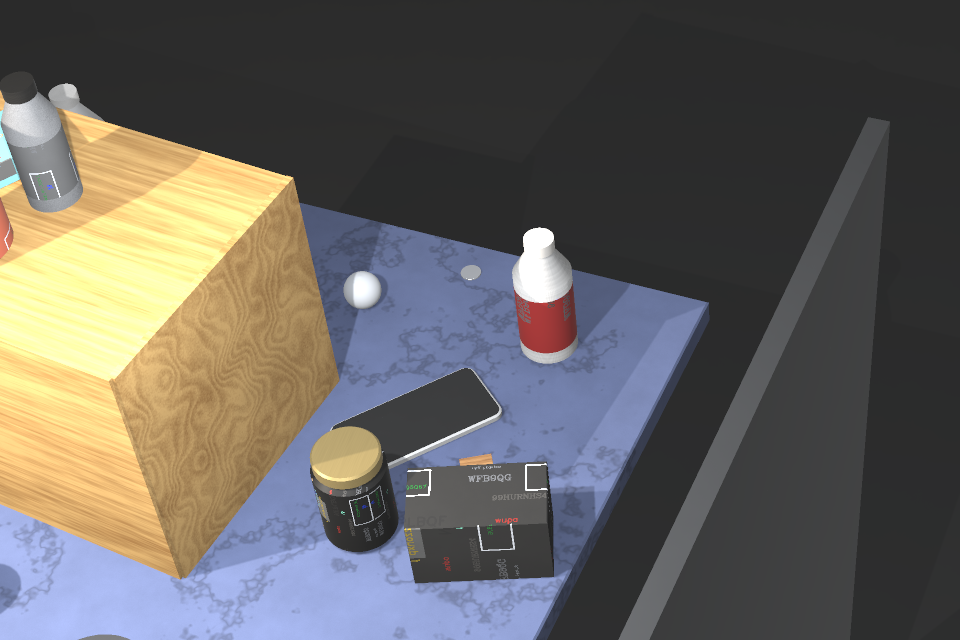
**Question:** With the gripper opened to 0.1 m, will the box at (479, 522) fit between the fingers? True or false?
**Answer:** false

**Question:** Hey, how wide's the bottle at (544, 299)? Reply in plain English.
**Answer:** Best guess: 0.06 m.

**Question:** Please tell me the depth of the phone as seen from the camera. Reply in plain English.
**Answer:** The depth is 1.78 m.

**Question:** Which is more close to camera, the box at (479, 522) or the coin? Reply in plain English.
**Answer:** I'd say the box.

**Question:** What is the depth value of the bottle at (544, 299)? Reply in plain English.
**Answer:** I'd estimate 1.76 m.

